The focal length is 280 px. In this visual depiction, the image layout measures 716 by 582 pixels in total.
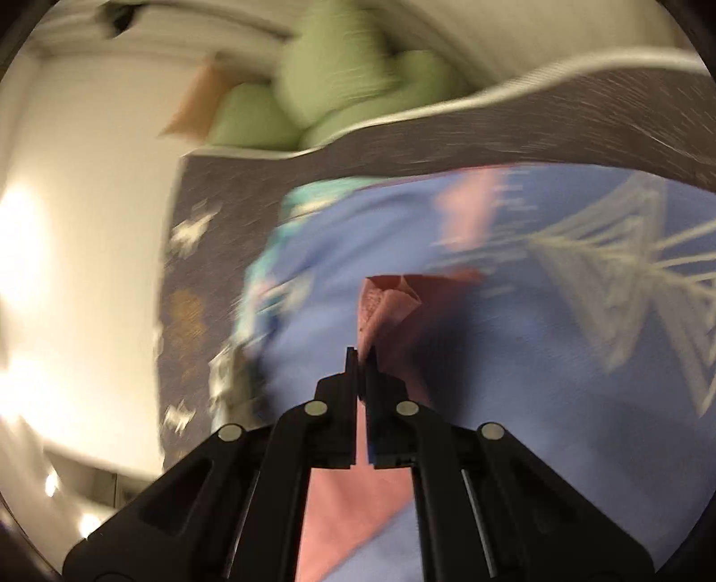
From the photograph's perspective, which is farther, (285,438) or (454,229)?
(454,229)

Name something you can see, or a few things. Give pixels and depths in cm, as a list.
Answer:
- bedspread [537,358]: 10.9 cm
- pink shirt [389,309]: 13.1 cm

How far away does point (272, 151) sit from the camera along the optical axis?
862 mm

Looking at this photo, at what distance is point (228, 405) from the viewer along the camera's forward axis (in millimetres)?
268

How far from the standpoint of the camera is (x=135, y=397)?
1120 mm

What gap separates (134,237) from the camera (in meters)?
0.961

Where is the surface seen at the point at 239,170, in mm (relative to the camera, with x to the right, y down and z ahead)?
(-436, -415, 875)

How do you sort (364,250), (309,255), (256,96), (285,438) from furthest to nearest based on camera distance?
(256,96) > (309,255) > (364,250) > (285,438)

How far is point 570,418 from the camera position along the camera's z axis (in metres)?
0.083

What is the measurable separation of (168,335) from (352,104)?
1.192 meters

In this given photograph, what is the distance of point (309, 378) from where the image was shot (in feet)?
0.803

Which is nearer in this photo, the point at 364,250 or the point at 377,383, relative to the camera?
the point at 377,383

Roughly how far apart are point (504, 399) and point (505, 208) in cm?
11.4

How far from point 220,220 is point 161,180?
0.448 m

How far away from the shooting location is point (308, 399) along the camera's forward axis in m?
0.232

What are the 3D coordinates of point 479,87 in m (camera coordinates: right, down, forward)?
(0.376, -0.615, 0.637)

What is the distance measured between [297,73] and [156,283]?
1061mm

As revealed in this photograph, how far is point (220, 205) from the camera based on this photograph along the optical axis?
2.965ft
